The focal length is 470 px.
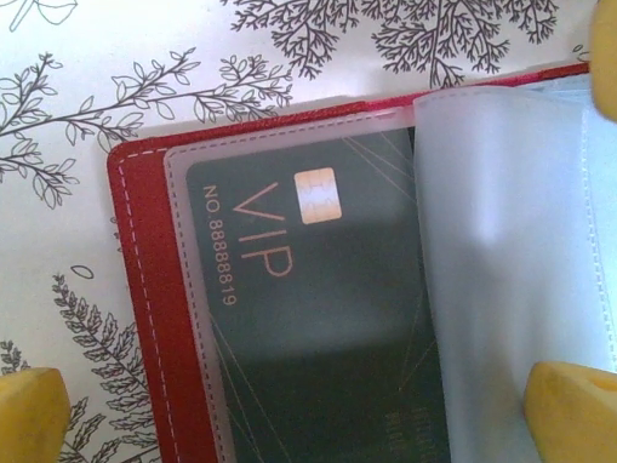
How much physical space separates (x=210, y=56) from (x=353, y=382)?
80 millimetres

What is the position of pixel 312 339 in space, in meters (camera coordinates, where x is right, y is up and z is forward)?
(0.001, -0.023, 0.103)

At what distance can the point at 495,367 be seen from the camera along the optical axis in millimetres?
100

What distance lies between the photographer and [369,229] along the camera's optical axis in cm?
10.2

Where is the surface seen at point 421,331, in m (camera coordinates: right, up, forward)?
(0.024, -0.021, 0.102)

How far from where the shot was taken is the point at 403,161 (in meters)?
0.101

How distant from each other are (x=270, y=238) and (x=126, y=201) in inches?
1.30

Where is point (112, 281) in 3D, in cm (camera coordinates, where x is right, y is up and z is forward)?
(-4.4, -1.1, 10.3)

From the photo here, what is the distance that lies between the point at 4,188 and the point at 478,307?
0.349ft

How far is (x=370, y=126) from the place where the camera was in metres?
0.102

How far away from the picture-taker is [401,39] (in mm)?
112

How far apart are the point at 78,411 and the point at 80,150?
58mm

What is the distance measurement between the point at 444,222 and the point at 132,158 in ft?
0.228

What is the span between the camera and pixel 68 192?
103 mm

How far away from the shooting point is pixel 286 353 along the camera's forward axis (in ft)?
0.339

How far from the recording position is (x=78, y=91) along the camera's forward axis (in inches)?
4.11

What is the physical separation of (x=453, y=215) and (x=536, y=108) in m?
0.029

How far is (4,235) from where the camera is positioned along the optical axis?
10.2 centimetres
